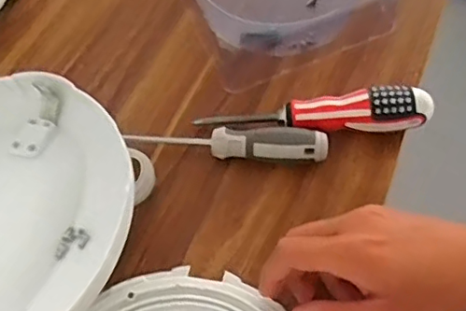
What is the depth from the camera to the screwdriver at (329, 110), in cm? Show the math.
Opposite edges: (198, 119), (431, 117)
Real size parallel to the image plane ~ 18.5 cm
Size in the image = sqrt((431 - 198)**2 + (119 - 117)**2) = 233 px
Focal length ~ 560 px
Depth = focal length * real size / size in the image = 560 * 18.5 / 233 = 44.5 cm
